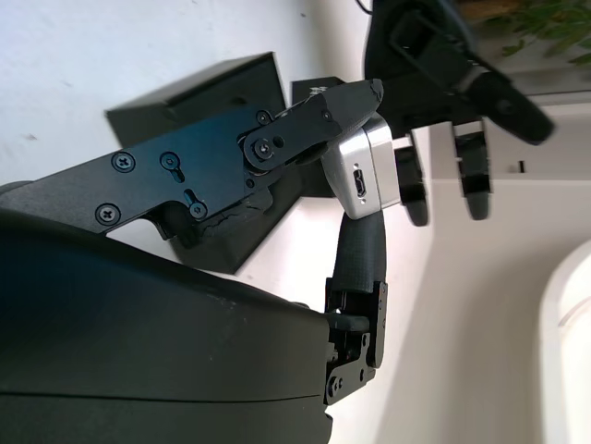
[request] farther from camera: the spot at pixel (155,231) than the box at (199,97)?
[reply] Yep.
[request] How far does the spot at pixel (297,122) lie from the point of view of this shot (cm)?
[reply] About 9.5 cm.
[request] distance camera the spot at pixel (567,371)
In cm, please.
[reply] About 67.2 cm.
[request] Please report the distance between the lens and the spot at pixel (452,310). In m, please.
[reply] About 0.842 m.
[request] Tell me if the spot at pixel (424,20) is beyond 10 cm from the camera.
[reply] Yep.
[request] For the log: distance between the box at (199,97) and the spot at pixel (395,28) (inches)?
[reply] About 6.5 in.
